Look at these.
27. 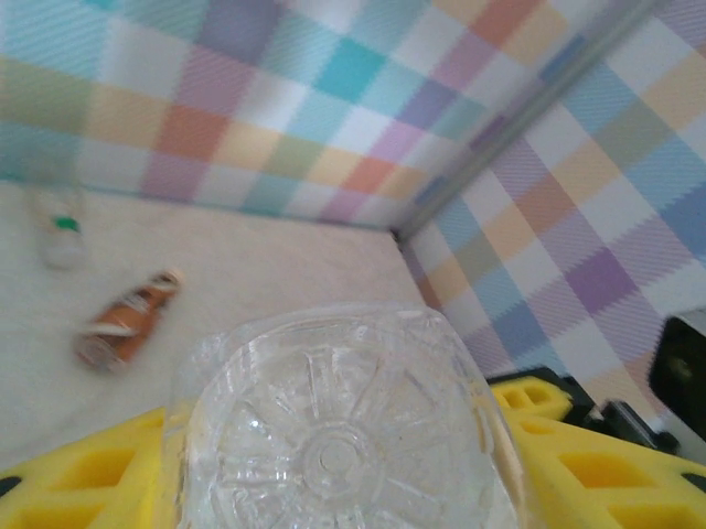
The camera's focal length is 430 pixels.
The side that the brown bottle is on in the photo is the left.
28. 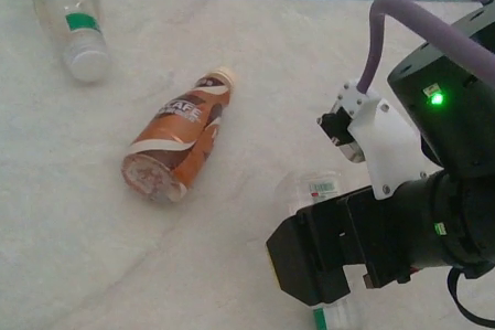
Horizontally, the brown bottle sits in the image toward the left.
